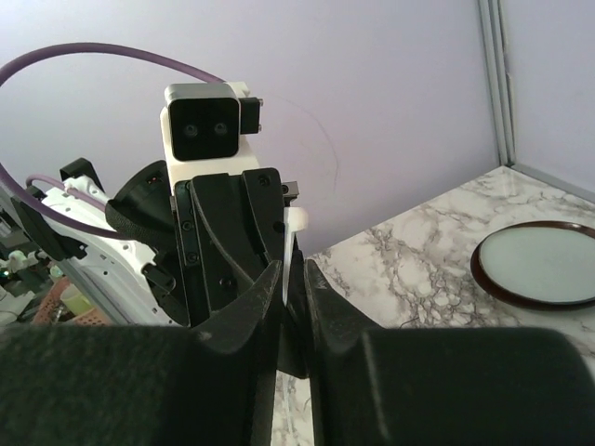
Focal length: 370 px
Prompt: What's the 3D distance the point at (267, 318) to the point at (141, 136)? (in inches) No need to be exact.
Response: 28 in.

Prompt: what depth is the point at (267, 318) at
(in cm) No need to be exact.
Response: 9 cm.

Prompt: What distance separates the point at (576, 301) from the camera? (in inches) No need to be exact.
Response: 19 in.

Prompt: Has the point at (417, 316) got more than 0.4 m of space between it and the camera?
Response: Yes.

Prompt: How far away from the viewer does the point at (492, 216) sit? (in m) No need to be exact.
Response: 0.73 m.

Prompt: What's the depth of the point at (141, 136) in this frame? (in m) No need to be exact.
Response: 0.69 m.

